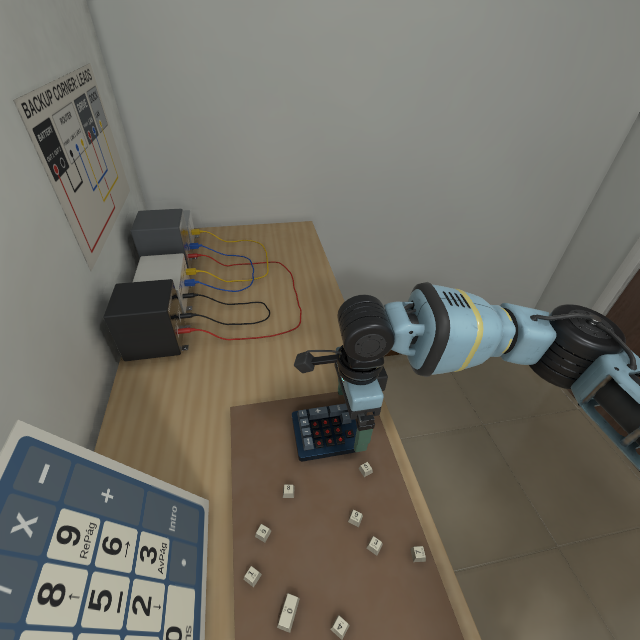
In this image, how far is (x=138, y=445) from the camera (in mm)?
647

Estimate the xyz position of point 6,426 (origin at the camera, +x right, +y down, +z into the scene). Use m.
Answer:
(-0.389, 0.132, 0.453)

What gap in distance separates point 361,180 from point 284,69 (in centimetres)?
41.8

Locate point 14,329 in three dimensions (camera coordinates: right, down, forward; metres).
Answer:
(-0.408, 0.013, 0.487)

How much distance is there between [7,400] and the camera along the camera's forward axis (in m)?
0.459

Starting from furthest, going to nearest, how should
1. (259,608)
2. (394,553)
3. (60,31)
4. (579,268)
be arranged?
(579,268), (60,31), (394,553), (259,608)

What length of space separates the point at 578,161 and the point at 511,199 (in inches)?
10.71

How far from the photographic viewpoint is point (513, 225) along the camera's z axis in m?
1.557

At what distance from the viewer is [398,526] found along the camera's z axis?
553mm

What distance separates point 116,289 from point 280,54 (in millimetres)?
783

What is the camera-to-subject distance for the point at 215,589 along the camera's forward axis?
49.3cm

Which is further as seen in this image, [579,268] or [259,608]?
[579,268]

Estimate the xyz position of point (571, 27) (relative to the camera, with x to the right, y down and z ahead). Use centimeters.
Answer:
(76.6, -89.1, 111.3)

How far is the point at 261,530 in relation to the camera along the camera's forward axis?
1.744 feet

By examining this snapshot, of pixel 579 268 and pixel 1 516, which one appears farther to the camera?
pixel 579 268

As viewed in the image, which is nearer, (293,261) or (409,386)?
(293,261)

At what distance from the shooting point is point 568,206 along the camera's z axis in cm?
155.0

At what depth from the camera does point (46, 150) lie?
2.011ft

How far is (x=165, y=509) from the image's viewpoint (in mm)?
492

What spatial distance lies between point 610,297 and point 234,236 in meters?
1.525

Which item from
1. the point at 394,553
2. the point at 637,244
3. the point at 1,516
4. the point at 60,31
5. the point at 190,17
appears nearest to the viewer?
the point at 1,516

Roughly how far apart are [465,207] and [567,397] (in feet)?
3.529

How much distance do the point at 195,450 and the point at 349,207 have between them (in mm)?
1015
